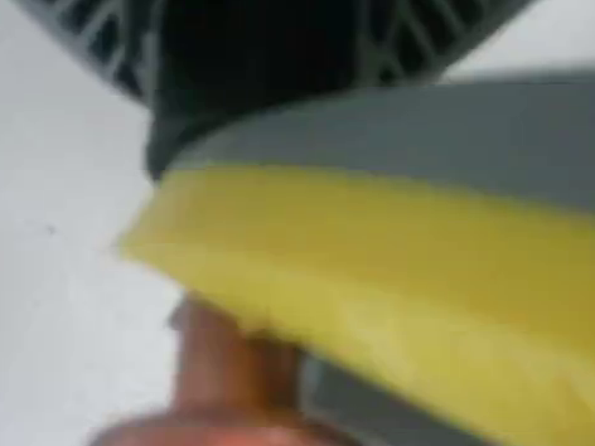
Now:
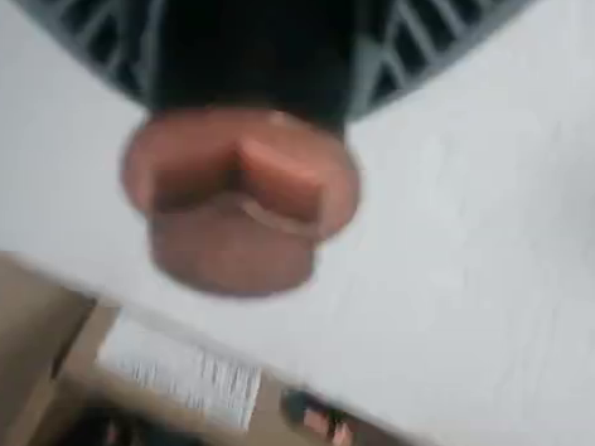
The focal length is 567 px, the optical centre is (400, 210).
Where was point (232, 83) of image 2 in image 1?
on the gripper
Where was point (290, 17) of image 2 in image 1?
on the gripper
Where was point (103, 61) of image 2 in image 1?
on the gripper
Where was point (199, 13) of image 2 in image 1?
on the gripper
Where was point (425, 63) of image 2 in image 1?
on the gripper
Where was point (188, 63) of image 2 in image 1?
on the gripper
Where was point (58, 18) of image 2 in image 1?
on the gripper
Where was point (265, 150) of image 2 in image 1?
moved
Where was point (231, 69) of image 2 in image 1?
on the gripper
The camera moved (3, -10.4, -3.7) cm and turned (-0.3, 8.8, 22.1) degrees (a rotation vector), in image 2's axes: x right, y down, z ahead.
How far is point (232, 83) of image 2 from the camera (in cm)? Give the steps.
In image 1: it moves with the camera, so can't triangulate
Depth ≈ 6.9 cm
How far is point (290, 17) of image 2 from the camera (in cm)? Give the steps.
In image 1: it moves with the camera, so can't triangulate
Depth ≈ 7.4 cm
